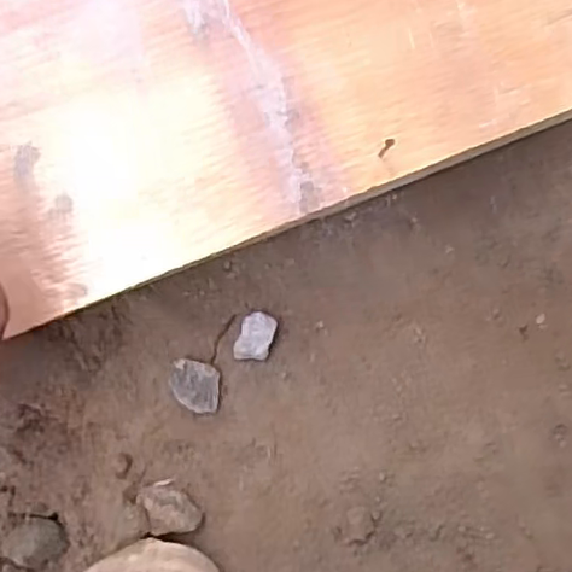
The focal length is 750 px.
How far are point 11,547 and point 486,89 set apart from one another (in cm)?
38.5

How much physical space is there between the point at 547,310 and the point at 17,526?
0.356 meters

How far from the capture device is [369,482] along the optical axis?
1.565 ft

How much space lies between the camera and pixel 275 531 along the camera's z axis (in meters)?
0.467

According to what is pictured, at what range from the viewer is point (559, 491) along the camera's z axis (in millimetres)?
490

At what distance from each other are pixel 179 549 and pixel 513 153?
0.316m

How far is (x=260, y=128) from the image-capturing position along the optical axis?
40.8 centimetres

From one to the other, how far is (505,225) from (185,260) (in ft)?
0.703

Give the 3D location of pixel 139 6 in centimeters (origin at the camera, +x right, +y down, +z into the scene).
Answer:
(-8.0, -15.3, 40.6)

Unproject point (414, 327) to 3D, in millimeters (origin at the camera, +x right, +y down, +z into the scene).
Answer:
(83, 27, 488)

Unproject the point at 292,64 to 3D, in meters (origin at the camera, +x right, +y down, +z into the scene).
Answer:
(0.004, -0.122, 0.411)

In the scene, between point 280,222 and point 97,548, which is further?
point 97,548

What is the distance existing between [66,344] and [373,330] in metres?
0.191

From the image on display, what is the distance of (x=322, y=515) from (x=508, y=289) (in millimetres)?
187

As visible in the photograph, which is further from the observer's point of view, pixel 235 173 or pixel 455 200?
pixel 455 200

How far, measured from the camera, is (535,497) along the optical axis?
489 mm

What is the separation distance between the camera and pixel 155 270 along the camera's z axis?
401 millimetres

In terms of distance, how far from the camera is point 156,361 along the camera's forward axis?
46.5 cm

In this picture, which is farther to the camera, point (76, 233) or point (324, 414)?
point (324, 414)

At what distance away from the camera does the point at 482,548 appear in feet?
1.583

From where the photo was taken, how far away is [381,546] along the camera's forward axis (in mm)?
475
